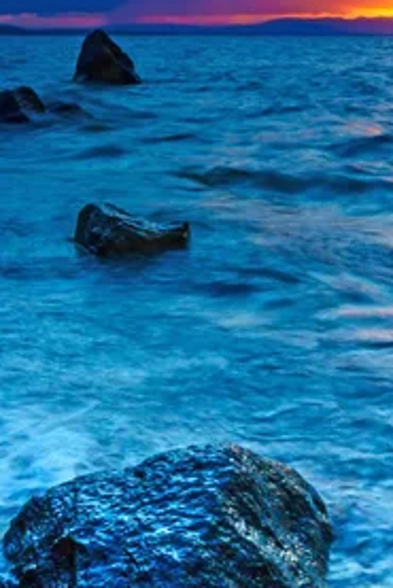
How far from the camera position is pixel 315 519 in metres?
4.79

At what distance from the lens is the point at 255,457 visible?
4724mm

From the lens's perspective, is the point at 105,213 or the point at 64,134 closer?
the point at 105,213

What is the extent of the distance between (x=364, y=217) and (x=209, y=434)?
957cm

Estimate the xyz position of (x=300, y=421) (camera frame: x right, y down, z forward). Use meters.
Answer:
(0.75, 0.91, 6.54)

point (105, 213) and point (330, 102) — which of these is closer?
point (105, 213)

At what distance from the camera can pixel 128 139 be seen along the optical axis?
982 inches

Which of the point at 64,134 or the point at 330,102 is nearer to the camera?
the point at 64,134

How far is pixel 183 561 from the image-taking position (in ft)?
12.8

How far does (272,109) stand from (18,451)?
30.0 m

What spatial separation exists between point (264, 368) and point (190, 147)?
16569 mm

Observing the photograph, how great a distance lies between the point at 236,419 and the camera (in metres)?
6.52

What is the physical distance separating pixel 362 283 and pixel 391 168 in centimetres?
1041

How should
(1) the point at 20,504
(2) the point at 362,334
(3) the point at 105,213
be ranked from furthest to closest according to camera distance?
(3) the point at 105,213 → (2) the point at 362,334 → (1) the point at 20,504

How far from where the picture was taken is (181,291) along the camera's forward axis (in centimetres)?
1000

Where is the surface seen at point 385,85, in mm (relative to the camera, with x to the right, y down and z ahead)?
(10652, -11733, 50224)

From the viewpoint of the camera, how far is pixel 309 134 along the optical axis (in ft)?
86.0

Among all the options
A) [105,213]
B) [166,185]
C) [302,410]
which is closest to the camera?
[302,410]

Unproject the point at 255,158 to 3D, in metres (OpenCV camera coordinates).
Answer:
(1.42, -3.24, 21.37)

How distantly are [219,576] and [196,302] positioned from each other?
5.83 meters

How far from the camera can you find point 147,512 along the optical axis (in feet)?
13.9

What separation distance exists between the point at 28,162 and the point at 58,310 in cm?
1185

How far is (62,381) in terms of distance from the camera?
7031 mm
